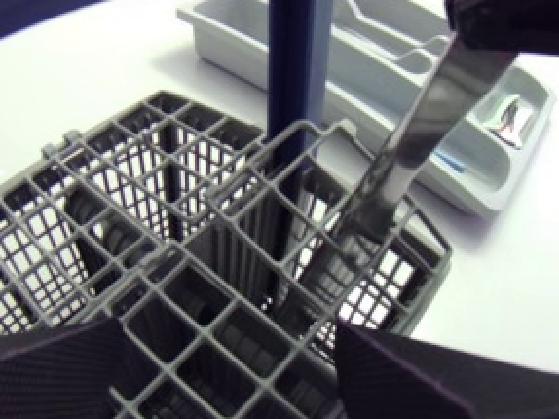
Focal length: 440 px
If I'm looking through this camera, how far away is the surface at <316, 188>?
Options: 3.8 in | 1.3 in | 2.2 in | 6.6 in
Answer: 6.6 in
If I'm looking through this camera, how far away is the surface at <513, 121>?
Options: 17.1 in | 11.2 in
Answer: 17.1 in
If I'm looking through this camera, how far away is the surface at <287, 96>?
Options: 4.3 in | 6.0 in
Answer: 6.0 in
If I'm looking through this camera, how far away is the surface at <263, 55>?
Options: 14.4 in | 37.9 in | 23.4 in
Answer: 14.4 in
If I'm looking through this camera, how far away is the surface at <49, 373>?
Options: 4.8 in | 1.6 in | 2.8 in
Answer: 2.8 in
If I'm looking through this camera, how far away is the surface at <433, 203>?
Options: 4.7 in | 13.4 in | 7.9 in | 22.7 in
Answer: 13.4 in
